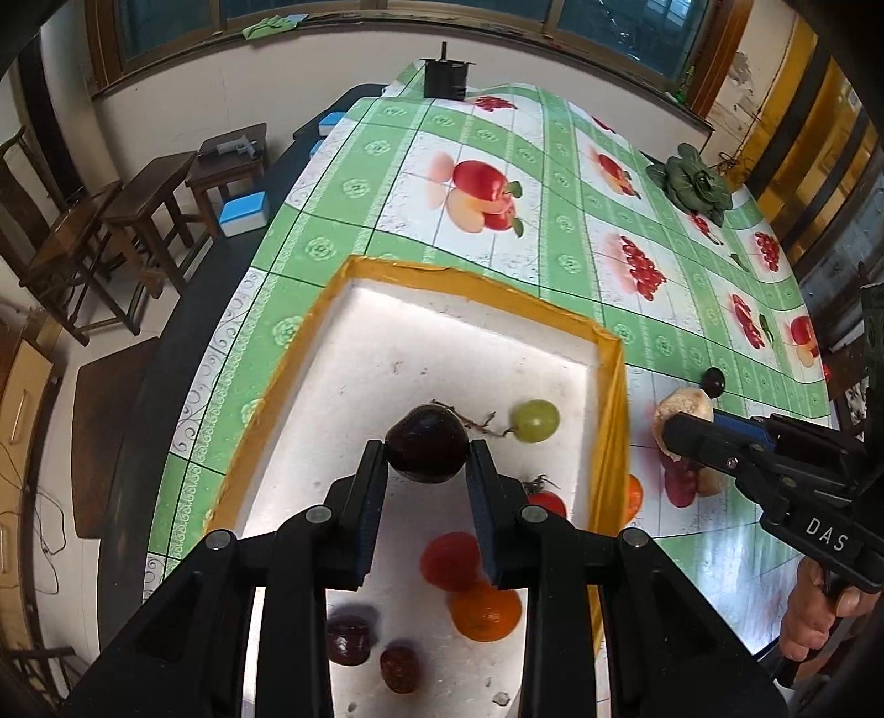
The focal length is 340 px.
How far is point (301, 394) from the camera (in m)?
0.19
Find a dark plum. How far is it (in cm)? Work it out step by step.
Pixel: (427, 450)
Edges: (398, 472), (459, 420)
Span in pixels = sqrt((459 - 398)^2 + (472 - 420)^2) = 80 px
Physical span: about 2.9 cm
Distance from the camera = focal length * physical span / span in pixels = 340 * 2.9 / 80 = 12.3 cm
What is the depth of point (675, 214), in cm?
39.4
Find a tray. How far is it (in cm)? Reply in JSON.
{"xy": [605, 354], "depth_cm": 20.4}
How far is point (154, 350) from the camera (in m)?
0.20
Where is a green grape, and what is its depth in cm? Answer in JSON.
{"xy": [533, 421], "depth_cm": 18.5}
